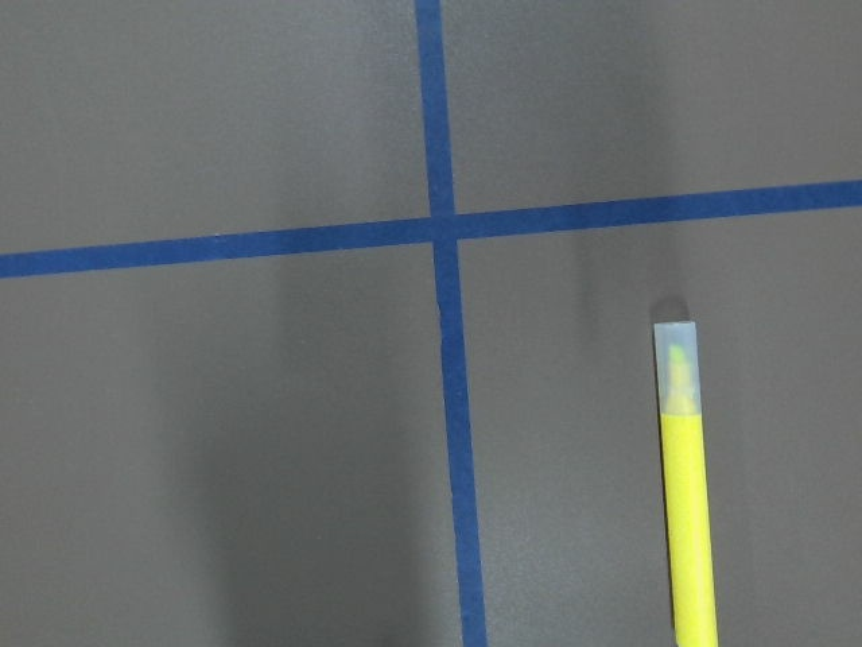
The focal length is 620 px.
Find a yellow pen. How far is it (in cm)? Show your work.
Pixel: (690, 545)
Edges: (664, 486), (706, 483)
Size in pixels = sqrt((706 - 664)^2 + (486 - 483)^2) = 42 px
Physical size: about 1.6 cm
Depth = focal length * physical size / size in pixels = 620 * 1.6 / 42 = 23.6 cm
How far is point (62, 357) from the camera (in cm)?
26.7
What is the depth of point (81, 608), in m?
0.272
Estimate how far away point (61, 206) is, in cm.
26.3
